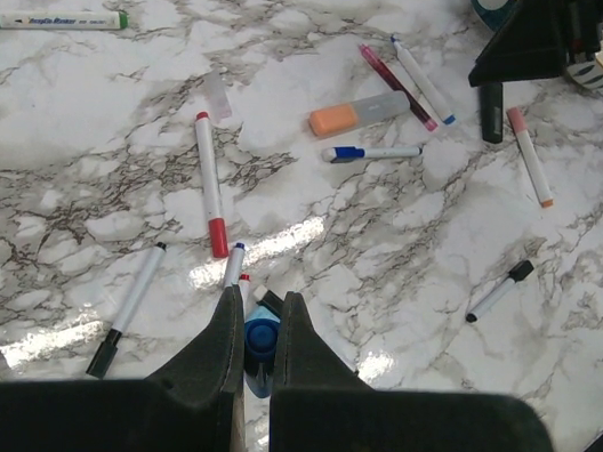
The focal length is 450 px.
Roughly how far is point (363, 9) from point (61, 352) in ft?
1.45

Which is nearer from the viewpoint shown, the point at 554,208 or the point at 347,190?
the point at 347,190

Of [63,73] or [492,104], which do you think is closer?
[63,73]

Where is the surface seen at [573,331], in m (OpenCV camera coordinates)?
(0.298, 0.116, 0.490)

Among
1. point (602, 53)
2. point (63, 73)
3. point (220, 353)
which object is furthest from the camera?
point (602, 53)

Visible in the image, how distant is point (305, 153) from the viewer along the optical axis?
41.3cm

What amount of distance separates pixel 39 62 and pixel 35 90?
25 mm

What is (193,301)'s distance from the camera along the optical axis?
338 millimetres

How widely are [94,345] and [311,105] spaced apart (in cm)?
28.0

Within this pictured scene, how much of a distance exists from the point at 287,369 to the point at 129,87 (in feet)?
1.12

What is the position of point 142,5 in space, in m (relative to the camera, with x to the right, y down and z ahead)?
(-0.138, -0.191, 0.388)

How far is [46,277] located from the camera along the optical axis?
302 mm

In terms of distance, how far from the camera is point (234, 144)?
1.270 ft

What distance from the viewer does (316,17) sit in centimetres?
46.3

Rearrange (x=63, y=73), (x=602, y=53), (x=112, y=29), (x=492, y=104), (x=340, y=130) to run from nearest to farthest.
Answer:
1. (x=63, y=73)
2. (x=112, y=29)
3. (x=340, y=130)
4. (x=492, y=104)
5. (x=602, y=53)

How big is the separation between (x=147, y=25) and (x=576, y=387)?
550 mm

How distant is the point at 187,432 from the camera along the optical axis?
1.78 inches

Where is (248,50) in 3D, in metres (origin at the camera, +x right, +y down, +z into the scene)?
(-0.049, -0.162, 0.418)

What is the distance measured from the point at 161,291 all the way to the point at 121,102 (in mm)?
156

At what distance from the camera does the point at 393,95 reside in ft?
1.50

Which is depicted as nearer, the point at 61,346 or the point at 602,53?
the point at 61,346

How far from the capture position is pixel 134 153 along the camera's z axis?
1.149 ft

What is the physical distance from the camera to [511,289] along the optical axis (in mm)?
470
